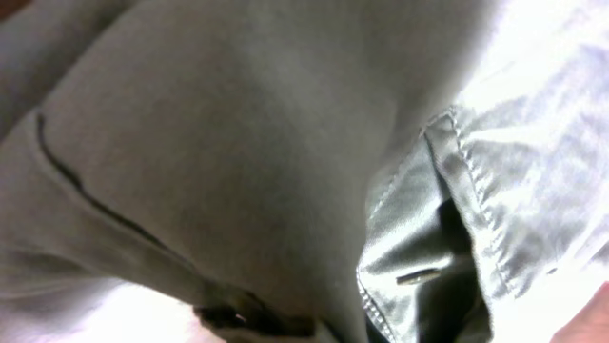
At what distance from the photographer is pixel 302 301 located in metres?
0.07

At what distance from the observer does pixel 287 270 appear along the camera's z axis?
7.5 centimetres
